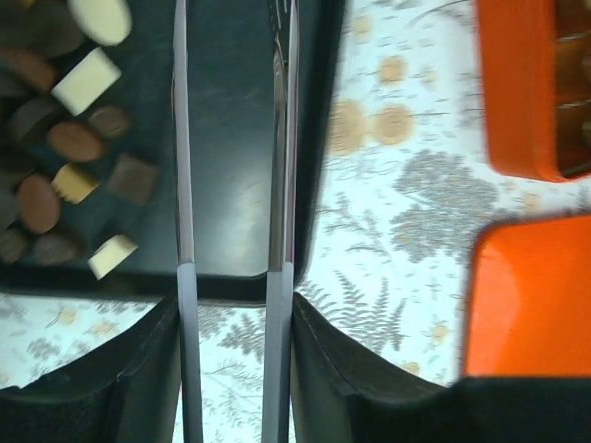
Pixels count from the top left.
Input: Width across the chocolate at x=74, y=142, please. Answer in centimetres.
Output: 3.0 centimetres
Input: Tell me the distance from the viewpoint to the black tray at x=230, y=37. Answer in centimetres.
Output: 28.7 centimetres
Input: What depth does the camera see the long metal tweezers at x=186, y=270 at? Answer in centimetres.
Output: 12.5 centimetres
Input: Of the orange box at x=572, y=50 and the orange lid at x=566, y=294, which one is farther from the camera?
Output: the orange lid
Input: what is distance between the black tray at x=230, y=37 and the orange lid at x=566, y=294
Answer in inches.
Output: 14.2 inches
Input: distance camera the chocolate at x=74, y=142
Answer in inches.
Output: 10.9 inches
